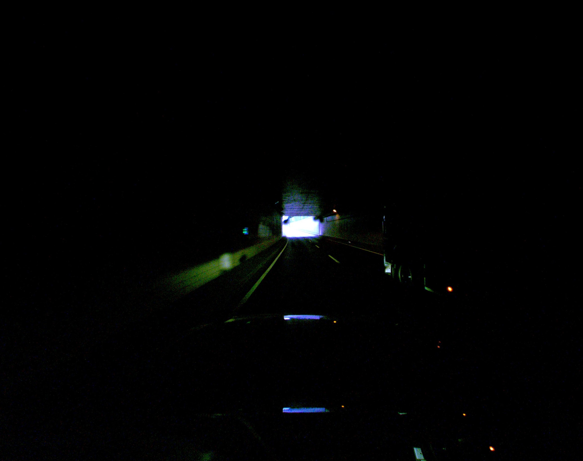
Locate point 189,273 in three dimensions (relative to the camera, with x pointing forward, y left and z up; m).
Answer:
(4.92, 2.39, -0.98)

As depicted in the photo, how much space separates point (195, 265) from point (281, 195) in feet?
49.7

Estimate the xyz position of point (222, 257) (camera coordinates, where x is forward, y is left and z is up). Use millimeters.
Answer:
(7143, 2382, -913)

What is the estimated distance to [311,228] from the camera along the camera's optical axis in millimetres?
68320

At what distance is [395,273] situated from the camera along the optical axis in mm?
5179

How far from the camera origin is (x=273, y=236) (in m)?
22.7

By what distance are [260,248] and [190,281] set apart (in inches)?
364

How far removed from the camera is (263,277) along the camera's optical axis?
23.8 feet

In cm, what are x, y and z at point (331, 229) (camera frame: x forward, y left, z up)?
(3834, -639, -2)

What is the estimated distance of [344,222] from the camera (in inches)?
1155

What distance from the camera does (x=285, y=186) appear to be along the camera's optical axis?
16.0 m

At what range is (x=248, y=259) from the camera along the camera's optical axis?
10.7 meters

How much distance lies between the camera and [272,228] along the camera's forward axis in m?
22.0

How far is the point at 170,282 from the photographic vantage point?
4.15 m
